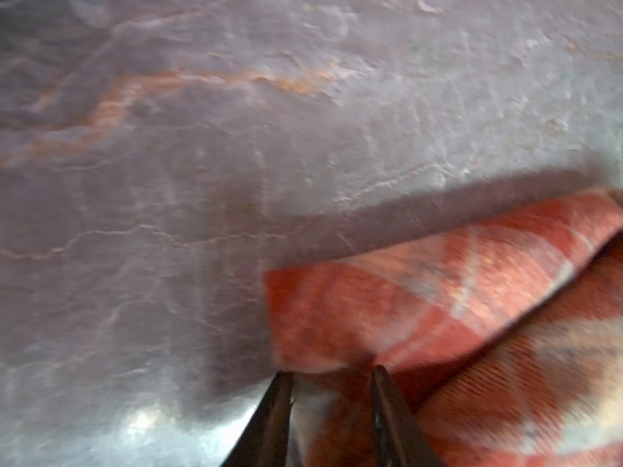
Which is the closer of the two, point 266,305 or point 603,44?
point 266,305
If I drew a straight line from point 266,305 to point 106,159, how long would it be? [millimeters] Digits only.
70
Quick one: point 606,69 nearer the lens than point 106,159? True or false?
false
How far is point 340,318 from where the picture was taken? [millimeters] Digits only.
90
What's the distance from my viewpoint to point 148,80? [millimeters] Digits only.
91
